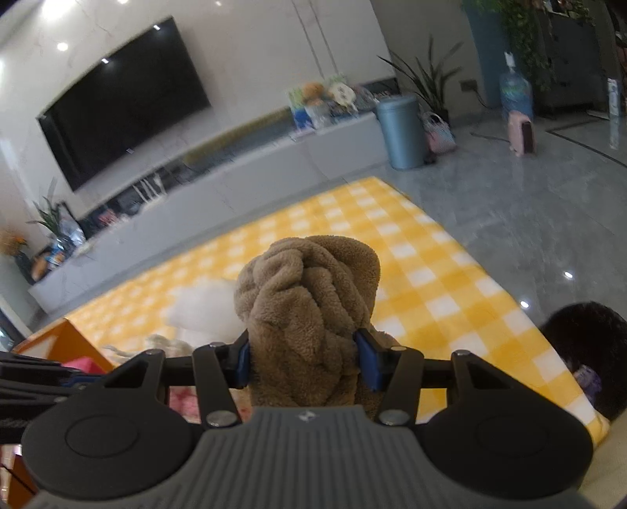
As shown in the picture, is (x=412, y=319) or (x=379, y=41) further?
(x=379, y=41)

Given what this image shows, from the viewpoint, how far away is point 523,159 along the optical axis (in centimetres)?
122.2

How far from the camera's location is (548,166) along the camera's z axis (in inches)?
43.24

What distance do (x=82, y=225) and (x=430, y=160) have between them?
2.569 m

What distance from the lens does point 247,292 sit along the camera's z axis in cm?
13.5

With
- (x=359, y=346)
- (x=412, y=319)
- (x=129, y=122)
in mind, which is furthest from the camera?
(x=129, y=122)

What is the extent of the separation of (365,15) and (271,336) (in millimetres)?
2097

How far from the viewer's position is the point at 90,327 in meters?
0.503

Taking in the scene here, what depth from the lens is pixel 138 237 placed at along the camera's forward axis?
172.4 centimetres

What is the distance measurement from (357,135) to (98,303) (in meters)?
1.545

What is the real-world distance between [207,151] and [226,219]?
0.492m

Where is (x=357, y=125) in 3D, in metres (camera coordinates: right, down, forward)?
(0.280, -0.814, 1.562)

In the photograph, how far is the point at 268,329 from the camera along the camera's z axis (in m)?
0.116

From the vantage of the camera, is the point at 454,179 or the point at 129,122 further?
the point at 129,122

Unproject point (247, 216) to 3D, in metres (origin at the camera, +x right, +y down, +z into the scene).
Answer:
(-0.380, -0.290, 1.737)

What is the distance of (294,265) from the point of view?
13.1 centimetres

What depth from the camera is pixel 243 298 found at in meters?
0.133

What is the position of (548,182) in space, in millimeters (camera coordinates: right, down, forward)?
(1135, -392, 1008)

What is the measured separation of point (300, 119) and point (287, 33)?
60.1cm

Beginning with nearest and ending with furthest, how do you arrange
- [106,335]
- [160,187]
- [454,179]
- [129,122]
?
1. [106,335]
2. [454,179]
3. [129,122]
4. [160,187]

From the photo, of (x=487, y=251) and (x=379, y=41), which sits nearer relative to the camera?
(x=487, y=251)

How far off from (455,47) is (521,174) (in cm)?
121.5

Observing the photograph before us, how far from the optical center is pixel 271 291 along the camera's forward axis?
0.405 feet
